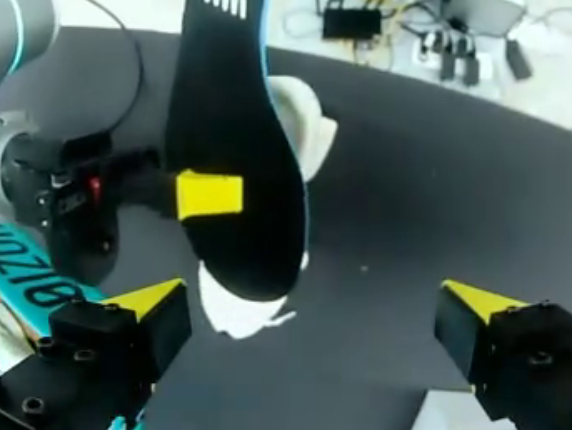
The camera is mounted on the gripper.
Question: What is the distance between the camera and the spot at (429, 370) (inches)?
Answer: The depth is 16 in.

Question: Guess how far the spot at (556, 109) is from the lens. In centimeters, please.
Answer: About 101 cm.

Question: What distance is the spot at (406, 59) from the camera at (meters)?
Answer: Around 0.99 m.

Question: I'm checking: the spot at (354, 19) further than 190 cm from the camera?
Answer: no

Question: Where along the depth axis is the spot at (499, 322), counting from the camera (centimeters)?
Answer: The depth is 7 cm.

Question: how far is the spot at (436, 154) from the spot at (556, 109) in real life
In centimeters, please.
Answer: My estimate is 109 cm.

